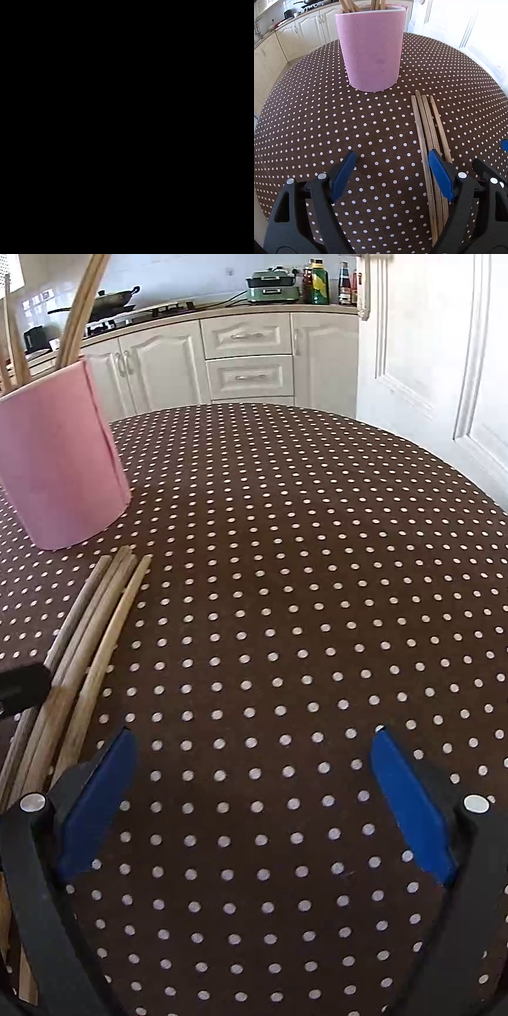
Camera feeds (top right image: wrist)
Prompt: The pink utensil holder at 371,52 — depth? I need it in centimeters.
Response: 10.3 cm

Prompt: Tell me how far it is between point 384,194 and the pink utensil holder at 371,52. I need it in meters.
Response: 0.136 m

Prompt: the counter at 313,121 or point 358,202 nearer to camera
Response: point 358,202

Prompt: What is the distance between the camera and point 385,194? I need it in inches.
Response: 4.0 in

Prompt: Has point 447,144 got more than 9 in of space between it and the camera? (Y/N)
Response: N

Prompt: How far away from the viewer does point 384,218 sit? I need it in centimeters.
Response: 9.0 cm

